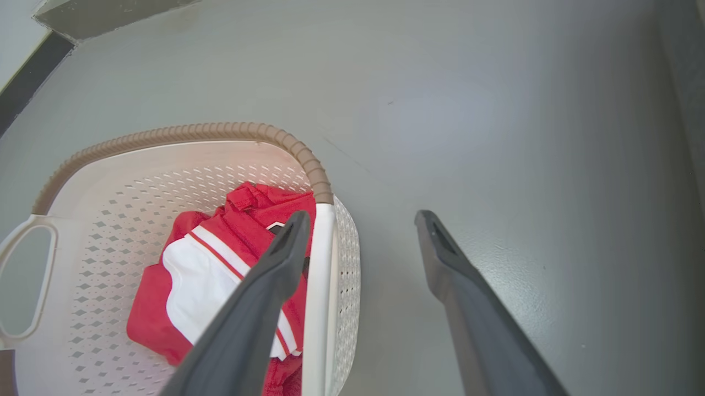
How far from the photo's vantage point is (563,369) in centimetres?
21.1

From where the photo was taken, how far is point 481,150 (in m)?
0.280

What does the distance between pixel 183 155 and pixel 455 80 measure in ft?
0.961

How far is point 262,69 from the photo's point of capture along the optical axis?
409mm

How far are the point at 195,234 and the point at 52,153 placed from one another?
22.49 inches

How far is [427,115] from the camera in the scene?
308 millimetres

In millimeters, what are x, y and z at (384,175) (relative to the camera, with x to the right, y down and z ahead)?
(37, -25, 304)

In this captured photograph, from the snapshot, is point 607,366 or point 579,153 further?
point 579,153

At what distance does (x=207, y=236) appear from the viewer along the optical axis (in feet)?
0.859

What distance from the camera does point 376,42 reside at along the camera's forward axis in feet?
1.173

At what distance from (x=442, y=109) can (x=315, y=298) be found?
25.7 cm

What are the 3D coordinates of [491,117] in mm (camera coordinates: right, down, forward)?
(149, -85, 285)

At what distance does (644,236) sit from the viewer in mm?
215

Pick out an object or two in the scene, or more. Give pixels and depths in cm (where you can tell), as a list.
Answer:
- handle [319, 275]: 13.8 cm
- dark baseboard [33, 66]

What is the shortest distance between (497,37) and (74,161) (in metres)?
0.445

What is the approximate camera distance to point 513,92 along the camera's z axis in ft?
0.934

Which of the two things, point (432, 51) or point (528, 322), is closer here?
point (528, 322)

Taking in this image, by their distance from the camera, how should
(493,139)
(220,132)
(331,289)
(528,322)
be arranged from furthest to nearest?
(493,139), (528,322), (220,132), (331,289)
